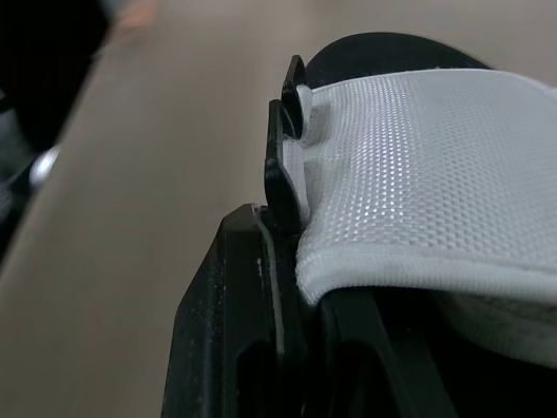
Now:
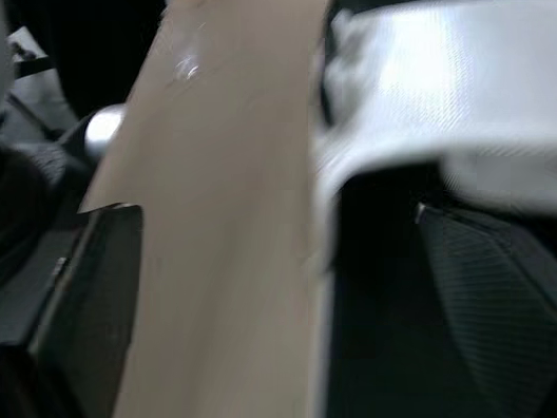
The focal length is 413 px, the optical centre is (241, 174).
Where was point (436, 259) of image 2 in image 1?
on the gripper
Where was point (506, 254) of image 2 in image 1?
on the gripper
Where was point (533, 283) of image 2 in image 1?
on the gripper
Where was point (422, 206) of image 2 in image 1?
on the gripper
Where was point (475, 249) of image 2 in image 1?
on the gripper
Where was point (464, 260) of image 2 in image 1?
on the gripper
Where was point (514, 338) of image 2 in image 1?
on the gripper
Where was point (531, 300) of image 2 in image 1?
on the gripper
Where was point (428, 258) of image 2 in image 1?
on the gripper
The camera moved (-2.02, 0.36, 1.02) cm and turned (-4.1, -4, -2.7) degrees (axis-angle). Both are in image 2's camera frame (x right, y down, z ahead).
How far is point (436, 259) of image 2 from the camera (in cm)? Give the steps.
Same point in image 1: it moves with the camera, so can't triangulate
Depth by eye ≈ 9.5 cm
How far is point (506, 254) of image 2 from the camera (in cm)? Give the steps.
Same point in image 1: it moves with the camera, so can't triangulate
Depth by eye ≈ 6.9 cm
